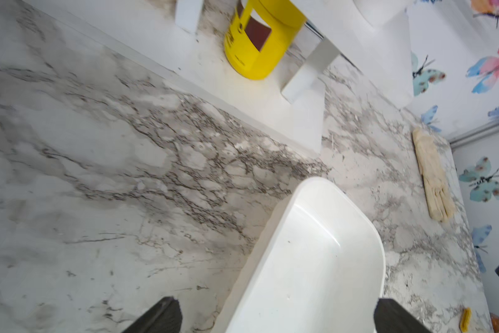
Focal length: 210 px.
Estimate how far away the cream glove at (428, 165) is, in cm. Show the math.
True size ≈ 23.8 cm
Opposite edges: (417, 128), (445, 221)
Apparent size = √((445 − 417)² + (221 − 128)²) = 97 px
Depth = focal length × true size / apparent size = 210 × 23.8 / 97 = 51.5 cm
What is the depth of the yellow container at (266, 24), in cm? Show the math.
True size ≈ 6.8 cm
Opposite edges: (233, 16), (285, 50)
Apparent size = √((285 − 233)² + (50 − 16)²) = 62 px
Depth = focal length × true size / apparent size = 210 × 6.8 / 62 = 23.0 cm
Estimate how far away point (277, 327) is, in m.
0.242
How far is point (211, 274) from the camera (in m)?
0.219
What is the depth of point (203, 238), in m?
0.224
